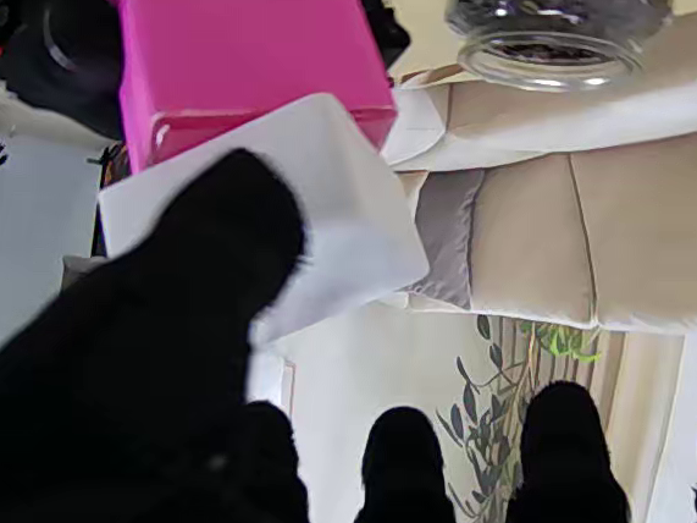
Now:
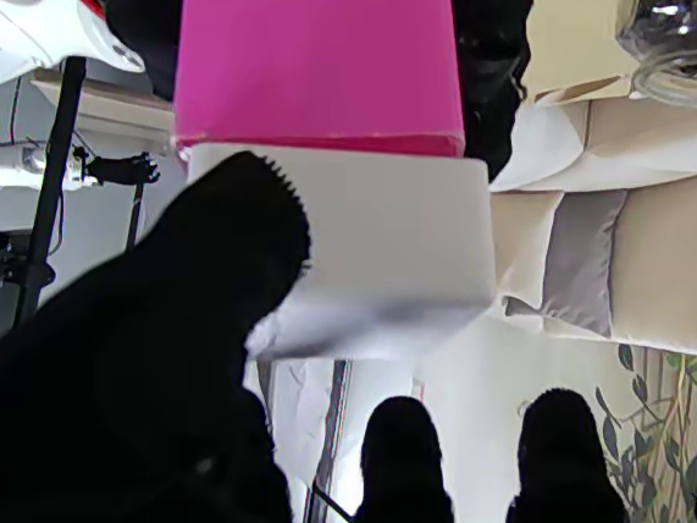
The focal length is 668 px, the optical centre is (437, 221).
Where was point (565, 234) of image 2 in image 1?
[429, 211]
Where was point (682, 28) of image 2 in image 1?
[500, 11]
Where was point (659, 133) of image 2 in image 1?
[512, 115]
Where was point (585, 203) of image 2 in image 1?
[447, 182]
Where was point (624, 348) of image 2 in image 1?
[482, 319]
